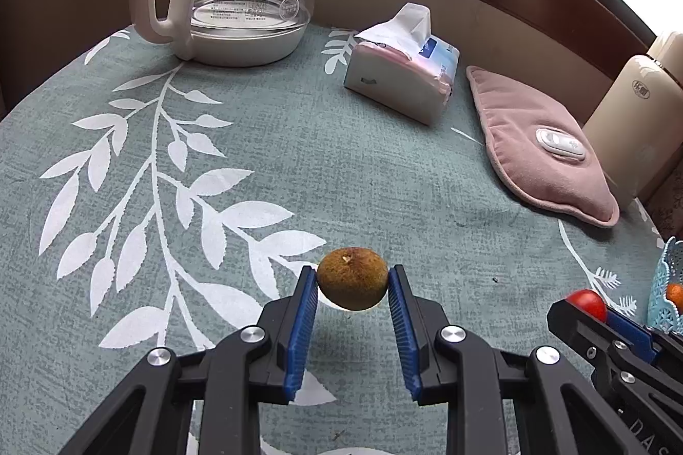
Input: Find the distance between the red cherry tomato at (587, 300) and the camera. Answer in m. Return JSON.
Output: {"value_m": 0.120}
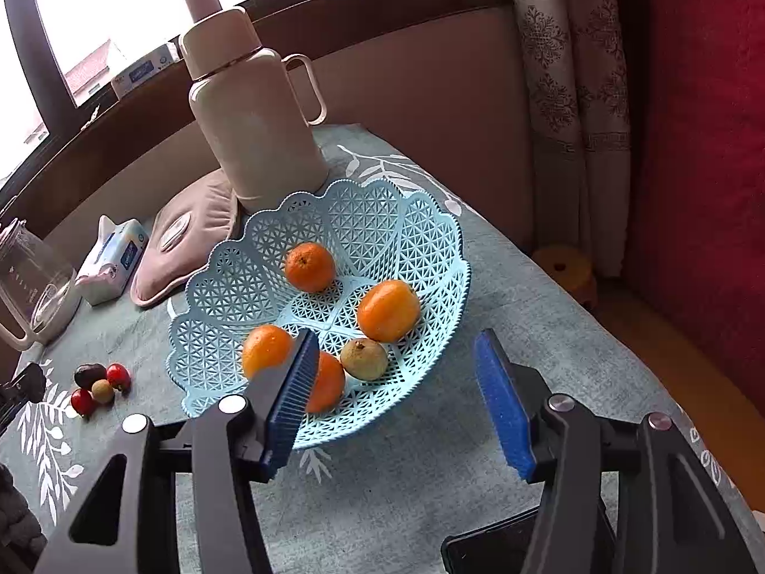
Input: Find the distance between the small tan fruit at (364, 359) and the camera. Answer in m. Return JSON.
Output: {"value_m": 0.198}
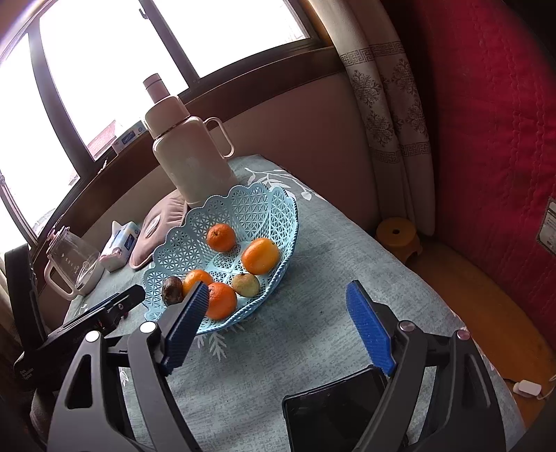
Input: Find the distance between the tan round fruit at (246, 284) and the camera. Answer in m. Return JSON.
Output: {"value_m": 0.206}
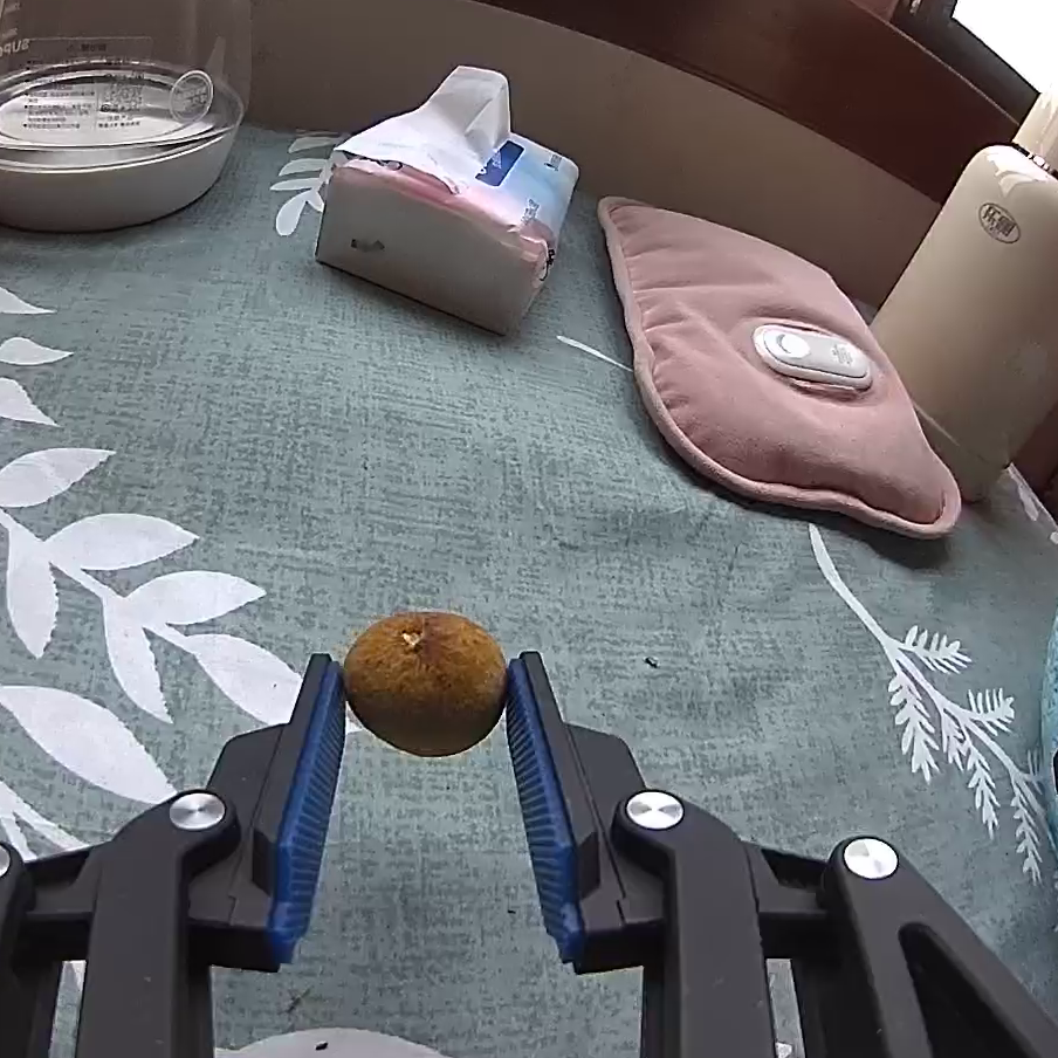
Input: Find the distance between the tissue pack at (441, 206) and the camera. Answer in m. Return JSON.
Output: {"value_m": 0.264}
